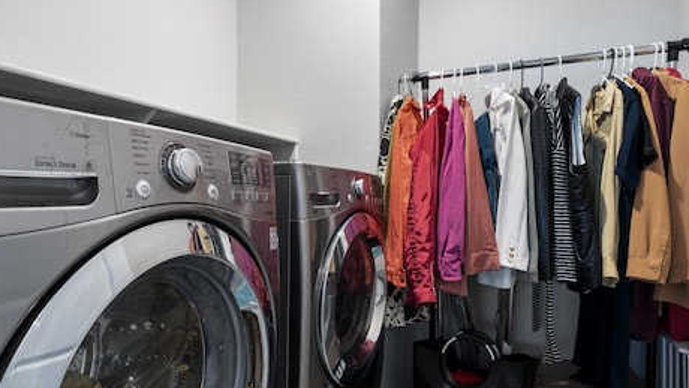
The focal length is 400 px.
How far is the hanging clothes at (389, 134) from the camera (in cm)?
153.2
